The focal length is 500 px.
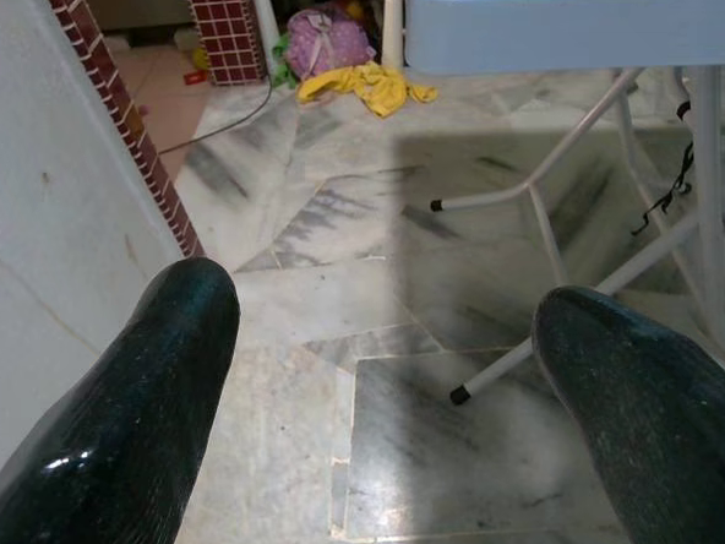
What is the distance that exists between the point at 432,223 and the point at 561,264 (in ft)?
0.957

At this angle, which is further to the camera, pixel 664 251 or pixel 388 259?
pixel 388 259

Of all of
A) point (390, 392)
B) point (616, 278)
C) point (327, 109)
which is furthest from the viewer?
point (327, 109)

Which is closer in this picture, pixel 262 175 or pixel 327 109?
pixel 262 175

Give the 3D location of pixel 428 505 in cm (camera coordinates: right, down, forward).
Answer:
(10.4, 37.0, 78.4)

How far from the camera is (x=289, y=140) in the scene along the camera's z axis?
1379mm

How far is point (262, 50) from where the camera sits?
1542 millimetres

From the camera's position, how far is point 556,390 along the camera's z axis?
3.87 inches

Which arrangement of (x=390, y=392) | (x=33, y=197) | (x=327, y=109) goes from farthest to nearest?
1. (x=327, y=109)
2. (x=390, y=392)
3. (x=33, y=197)

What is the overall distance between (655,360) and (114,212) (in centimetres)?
79.0

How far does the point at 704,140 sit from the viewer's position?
0.538 meters

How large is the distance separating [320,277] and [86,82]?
1.838 feet

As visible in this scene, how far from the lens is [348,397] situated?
901 millimetres

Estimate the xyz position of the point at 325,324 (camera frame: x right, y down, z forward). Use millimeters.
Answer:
(-75, 104, 999)

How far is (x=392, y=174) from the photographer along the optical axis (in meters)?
1.266

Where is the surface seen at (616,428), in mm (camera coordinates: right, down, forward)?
(40, 24, 78)

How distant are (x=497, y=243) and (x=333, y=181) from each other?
43.6 cm

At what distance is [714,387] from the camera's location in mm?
67

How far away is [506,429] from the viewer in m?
0.850

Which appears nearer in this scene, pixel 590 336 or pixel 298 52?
pixel 590 336

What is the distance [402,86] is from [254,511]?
1.214 meters

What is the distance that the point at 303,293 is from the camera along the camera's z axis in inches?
41.23

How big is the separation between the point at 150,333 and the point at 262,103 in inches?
60.65
